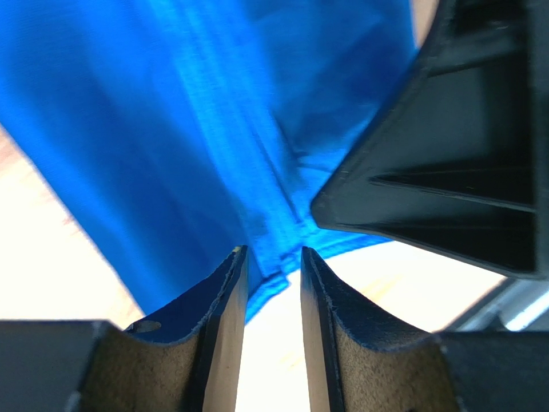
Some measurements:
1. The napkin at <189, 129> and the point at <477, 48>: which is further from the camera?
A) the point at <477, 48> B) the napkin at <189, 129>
B
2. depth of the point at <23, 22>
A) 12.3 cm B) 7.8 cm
A
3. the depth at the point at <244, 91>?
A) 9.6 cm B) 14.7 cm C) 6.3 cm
B
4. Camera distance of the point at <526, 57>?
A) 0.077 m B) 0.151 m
A
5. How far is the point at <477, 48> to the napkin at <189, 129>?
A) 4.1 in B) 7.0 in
A
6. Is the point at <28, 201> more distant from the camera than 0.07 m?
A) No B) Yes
B
